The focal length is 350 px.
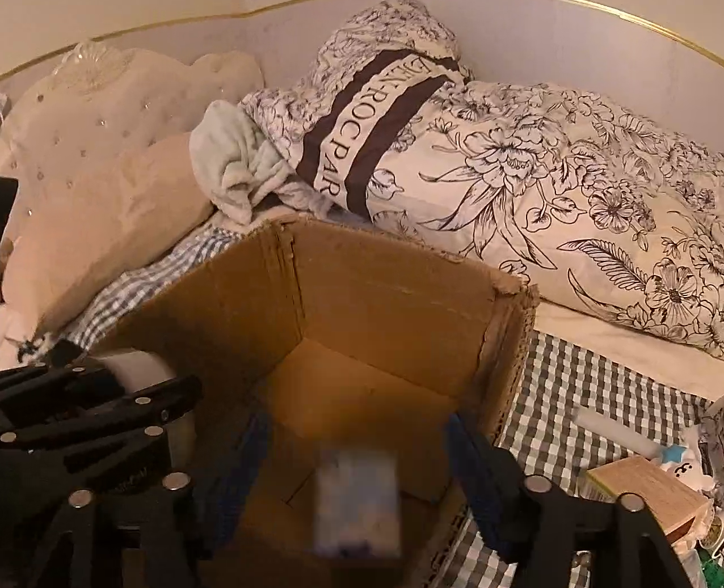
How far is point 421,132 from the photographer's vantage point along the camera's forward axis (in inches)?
17.42

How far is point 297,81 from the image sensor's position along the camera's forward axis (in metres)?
1.35

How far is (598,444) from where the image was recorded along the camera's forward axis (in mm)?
265

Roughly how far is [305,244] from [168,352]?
0.488 feet

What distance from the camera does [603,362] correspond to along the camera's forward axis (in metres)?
0.34

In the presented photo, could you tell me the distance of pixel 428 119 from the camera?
444 mm

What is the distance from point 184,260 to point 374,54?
18.91 inches

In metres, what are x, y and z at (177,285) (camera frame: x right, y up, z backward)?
(-0.135, 0.008, -0.233)

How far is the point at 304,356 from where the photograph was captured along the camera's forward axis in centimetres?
36.6

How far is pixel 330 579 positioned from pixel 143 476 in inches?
7.38

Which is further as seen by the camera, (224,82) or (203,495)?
(224,82)

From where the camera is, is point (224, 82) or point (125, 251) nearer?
point (125, 251)

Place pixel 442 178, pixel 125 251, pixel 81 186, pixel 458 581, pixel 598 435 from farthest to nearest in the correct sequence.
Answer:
pixel 81 186 → pixel 125 251 → pixel 442 178 → pixel 598 435 → pixel 458 581

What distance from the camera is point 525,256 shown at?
407 millimetres

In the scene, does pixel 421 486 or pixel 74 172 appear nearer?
pixel 421 486

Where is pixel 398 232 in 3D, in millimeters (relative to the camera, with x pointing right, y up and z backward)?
(53, 89, -502)

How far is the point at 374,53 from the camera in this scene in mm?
508

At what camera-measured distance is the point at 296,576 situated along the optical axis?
189mm

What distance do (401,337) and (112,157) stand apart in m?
1.26

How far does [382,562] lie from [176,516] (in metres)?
0.21

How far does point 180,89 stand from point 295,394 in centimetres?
137.6

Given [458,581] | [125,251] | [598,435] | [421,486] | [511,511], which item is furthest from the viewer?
[125,251]

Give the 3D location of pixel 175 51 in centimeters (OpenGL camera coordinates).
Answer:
(-77.6, 105.2, -106.6)
